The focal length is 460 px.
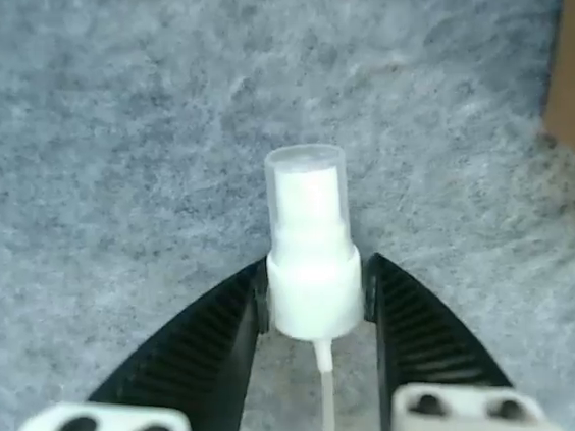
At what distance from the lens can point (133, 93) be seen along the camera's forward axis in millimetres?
103

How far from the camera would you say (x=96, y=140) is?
108 millimetres

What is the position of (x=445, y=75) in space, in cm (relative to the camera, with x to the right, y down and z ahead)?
(3.4, -3.0, 10.0)

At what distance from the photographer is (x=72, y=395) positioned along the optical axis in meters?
0.144

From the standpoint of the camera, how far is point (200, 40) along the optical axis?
9.8 cm

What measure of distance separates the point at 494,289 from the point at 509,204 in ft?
0.082

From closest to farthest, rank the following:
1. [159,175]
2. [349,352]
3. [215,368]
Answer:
1. [215,368]
2. [159,175]
3. [349,352]

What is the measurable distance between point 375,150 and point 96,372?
10.5cm

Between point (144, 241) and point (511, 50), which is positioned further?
point (144, 241)

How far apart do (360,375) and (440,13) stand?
0.100m

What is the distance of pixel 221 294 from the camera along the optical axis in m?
0.111

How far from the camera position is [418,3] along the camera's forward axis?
0.093 metres

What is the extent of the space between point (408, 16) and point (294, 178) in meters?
0.041

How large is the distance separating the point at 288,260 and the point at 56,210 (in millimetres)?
60

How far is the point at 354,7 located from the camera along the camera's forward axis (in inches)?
3.72

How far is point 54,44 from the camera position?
99 mm

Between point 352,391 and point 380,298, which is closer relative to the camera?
point 380,298

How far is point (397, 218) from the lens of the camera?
0.115m

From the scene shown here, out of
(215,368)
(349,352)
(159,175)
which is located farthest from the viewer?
(349,352)

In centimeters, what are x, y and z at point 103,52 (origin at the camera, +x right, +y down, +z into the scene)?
(-4.0, -3.5, 10.0)

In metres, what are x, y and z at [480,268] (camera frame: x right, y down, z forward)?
(0.051, 0.014, 0.121)

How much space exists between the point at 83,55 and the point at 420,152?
0.078m

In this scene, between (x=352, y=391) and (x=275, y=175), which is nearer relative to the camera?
(x=275, y=175)
